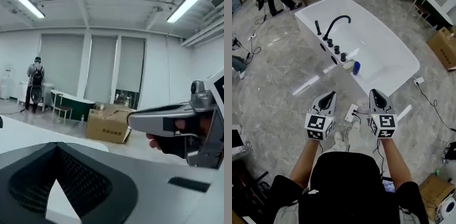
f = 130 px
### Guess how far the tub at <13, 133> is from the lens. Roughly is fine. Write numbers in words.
eighty-seven centimetres

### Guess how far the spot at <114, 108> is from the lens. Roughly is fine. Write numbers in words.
two hundred eighty-seven centimetres

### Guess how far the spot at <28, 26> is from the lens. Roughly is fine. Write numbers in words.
two hundred eighty centimetres

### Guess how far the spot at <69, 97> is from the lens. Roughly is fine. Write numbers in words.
three hundred thirty-eight centimetres

